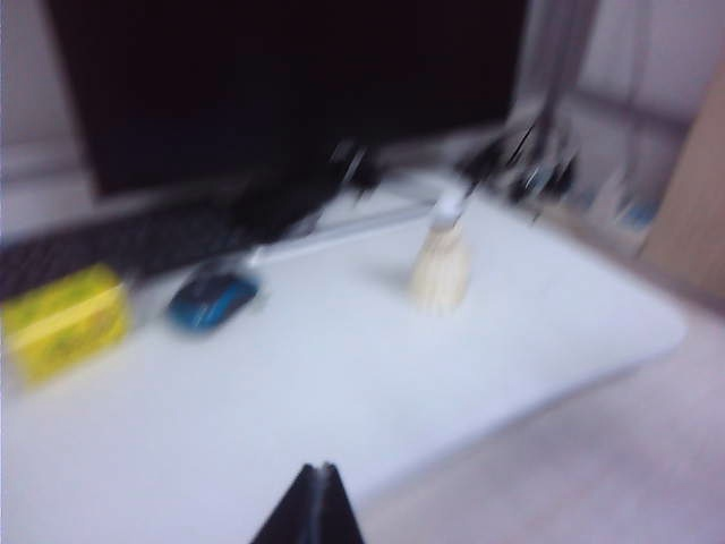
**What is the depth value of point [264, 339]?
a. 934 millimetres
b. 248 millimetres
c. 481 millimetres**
c.

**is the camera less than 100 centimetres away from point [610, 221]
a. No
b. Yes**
b.

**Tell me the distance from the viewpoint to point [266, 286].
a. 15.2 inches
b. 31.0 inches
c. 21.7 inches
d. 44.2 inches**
c.

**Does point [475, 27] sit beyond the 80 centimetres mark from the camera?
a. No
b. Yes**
a.

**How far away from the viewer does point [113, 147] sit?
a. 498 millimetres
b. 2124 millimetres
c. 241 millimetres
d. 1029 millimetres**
a.

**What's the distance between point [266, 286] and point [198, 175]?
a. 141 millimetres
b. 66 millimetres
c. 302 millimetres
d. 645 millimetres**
a.

